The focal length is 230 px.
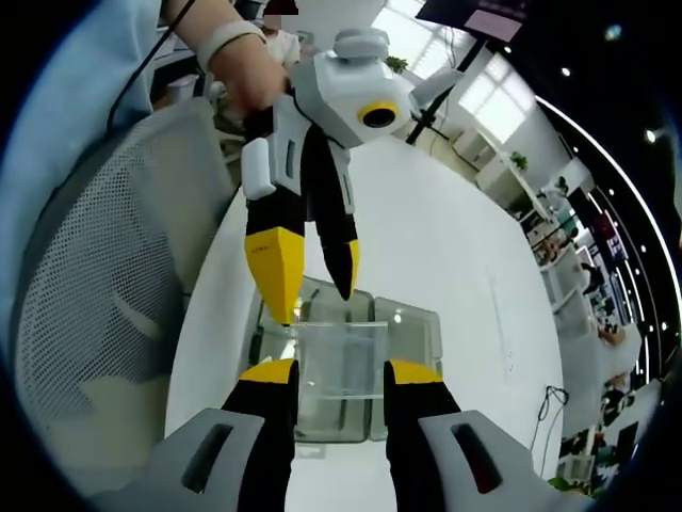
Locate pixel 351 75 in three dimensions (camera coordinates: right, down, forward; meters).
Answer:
(0.005, -0.108, 0.098)

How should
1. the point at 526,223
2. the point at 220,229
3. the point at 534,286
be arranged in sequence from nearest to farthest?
the point at 220,229, the point at 534,286, the point at 526,223

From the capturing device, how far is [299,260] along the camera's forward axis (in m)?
0.102

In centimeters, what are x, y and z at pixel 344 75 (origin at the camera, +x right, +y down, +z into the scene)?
(0.2, -10.8, 9.9)

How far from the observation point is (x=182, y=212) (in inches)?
8.54

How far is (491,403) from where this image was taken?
289 millimetres

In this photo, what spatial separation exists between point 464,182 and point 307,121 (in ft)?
2.738

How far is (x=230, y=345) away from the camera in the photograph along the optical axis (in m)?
0.201

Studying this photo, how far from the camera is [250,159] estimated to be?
0.297 feet

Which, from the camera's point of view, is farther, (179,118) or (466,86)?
(466,86)

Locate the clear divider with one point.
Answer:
(335,353)

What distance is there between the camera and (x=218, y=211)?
27.6cm

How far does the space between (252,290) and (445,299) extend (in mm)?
313

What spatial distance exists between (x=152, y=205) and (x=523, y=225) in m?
4.231

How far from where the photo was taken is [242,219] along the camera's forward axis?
28.1cm

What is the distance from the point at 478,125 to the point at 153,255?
5.233 meters

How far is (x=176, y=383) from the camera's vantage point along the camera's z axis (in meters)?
0.153

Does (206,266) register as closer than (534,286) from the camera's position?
Yes
